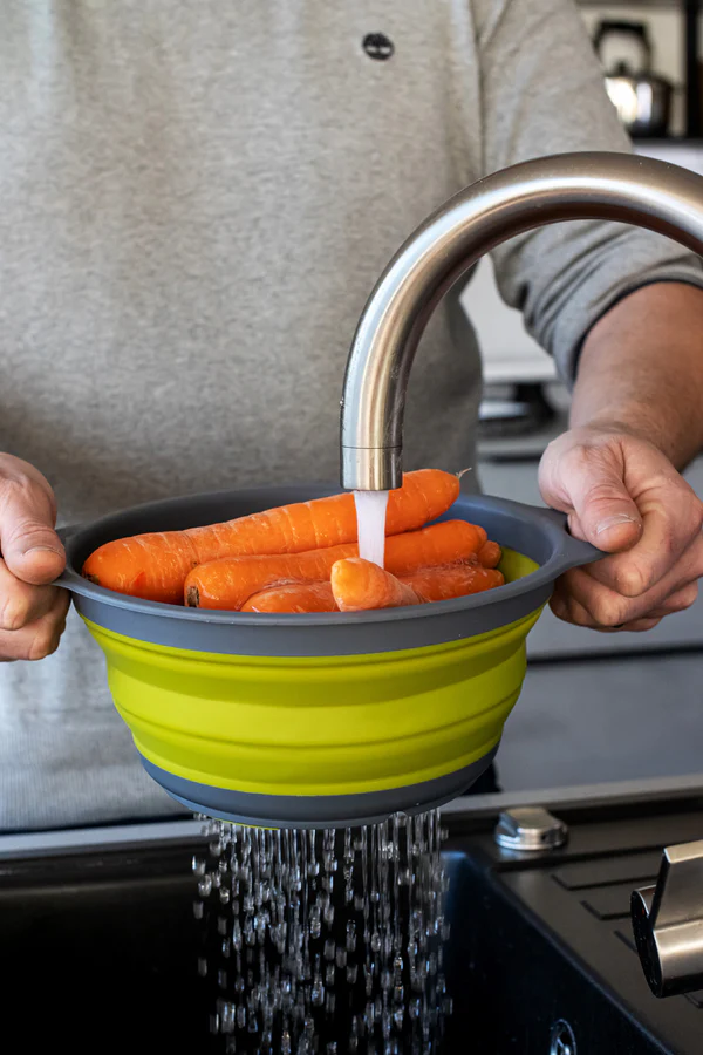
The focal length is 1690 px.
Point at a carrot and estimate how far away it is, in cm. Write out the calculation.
Position in the image: (259, 536)
Edges: (87, 574), (456, 490)
Span in the image = √((456 - 87)² + (574 - 490)²) = 378 px
Physical span ≈ 19.8 cm
Depth = focal length × physical span / span in the image = 1690 × 19.8 / 378 = 88.5 cm
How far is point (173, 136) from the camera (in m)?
1.118
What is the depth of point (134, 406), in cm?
112.5
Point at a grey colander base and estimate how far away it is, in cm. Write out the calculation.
Position in the image: (319, 804)
Edges: (171, 797), (466, 790)
Span in the image = √((466 - 171)² + (797 - 790)²) = 295 px
Physical span ≈ 13.4 cm
Depth = focal length × physical span / span in the image = 1690 × 13.4 / 295 = 76.8 cm
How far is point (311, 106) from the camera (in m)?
1.144
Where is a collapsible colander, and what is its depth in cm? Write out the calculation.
Position in the image: (321, 674)
Edges: (110, 688), (523, 665)
Span in the image = √((523 - 110)² + (688 - 665)²) = 414 px
Physical span ≈ 18.2 cm
Depth = focal length × physical span / span in the image = 1690 × 18.2 / 414 = 74.3 cm
